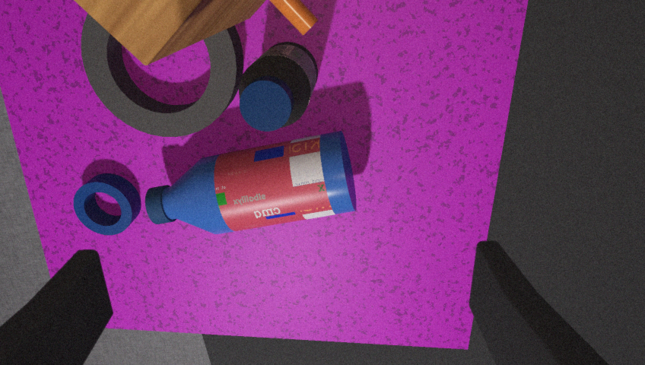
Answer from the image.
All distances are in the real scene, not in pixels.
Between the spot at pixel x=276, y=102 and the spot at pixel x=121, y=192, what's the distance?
19 cm
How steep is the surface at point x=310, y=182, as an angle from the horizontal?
15 deg
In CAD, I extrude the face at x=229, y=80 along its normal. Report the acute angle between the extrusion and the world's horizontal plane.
90 deg
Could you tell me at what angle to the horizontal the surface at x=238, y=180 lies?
36 deg
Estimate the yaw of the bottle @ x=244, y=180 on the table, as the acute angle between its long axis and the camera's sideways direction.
13 deg
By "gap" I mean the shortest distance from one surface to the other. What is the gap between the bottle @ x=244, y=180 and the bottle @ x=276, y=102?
2 cm
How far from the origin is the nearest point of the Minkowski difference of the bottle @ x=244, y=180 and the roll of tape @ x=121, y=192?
3 cm
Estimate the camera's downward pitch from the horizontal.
66 deg
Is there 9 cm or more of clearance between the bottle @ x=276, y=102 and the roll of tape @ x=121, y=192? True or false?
true
